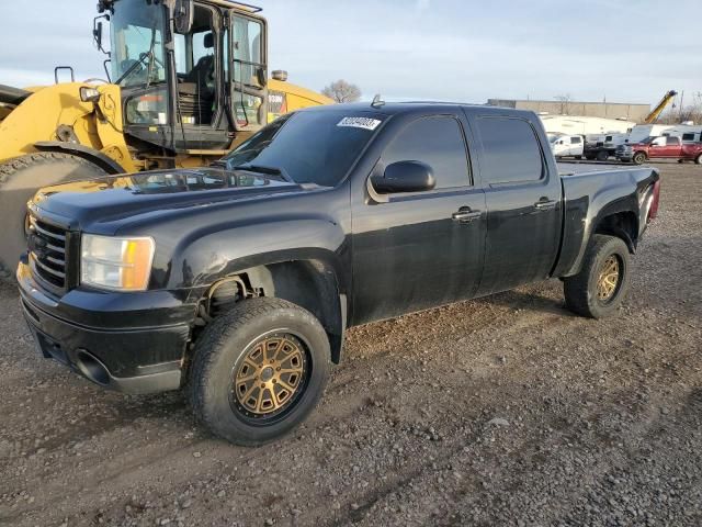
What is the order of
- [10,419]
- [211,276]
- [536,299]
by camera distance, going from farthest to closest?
[536,299] → [10,419] → [211,276]

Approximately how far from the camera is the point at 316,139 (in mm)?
3969

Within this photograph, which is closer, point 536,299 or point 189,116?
point 536,299

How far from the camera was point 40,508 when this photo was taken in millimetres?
2658

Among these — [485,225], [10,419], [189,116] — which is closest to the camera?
[10,419]

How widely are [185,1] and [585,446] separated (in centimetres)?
564

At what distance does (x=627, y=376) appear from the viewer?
421cm

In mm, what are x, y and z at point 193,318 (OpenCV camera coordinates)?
(-826, 291, 2924)

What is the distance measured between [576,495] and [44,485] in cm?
269

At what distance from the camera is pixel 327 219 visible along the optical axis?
10.9ft

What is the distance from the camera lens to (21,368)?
4.14 m

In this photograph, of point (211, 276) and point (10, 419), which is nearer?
point (211, 276)

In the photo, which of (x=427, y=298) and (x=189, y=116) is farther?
(x=189, y=116)

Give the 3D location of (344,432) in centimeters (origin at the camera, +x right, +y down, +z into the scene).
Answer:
(-4, 102, 337)

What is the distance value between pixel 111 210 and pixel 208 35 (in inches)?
208

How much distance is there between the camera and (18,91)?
6.63 metres

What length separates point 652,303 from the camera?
19.5ft

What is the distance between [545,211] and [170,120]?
481 centimetres

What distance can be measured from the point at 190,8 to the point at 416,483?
17.1ft

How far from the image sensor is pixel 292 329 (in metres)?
3.17

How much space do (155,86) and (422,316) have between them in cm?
449

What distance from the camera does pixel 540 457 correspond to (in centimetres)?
314

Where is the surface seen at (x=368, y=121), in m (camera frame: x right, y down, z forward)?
(0.12, -0.98, 3.86)
